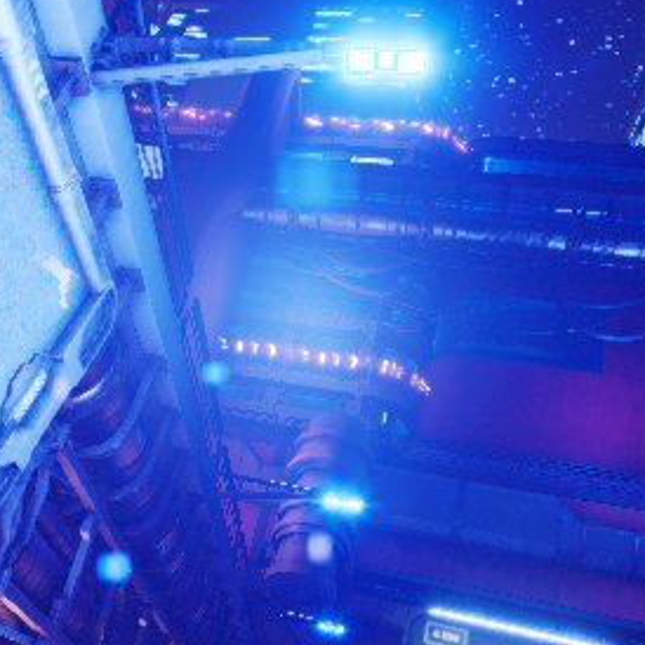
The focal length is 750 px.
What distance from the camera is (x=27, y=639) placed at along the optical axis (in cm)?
1006

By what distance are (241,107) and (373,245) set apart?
524 inches

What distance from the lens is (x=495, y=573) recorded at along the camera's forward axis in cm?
3208

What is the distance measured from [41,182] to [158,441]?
6.84 m

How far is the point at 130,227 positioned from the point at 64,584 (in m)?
5.90

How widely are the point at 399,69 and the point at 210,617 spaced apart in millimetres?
16323

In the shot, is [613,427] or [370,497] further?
[613,427]

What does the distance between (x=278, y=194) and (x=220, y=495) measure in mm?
35782

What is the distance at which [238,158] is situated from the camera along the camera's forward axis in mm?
49490

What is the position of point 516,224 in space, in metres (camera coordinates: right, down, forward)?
(10.50, -5.06, 48.04)

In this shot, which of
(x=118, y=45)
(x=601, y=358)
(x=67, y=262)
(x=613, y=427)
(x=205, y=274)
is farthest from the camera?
(x=601, y=358)

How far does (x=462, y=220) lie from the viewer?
4832 cm

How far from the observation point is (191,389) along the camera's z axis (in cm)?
1344

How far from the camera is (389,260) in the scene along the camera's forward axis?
2074 inches

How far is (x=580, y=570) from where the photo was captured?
3228 centimetres

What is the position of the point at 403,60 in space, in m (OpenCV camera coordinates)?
(0.65, -2.37, 7.93)

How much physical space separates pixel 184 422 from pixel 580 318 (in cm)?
4224

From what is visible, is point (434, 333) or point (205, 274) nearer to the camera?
point (205, 274)

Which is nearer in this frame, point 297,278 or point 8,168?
point 8,168

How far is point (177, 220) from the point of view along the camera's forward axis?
12.0 metres

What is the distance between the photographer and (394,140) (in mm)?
60867

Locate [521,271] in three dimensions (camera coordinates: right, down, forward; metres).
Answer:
(11.00, -2.43, 48.40)

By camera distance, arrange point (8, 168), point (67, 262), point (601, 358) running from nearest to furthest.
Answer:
point (8, 168)
point (67, 262)
point (601, 358)
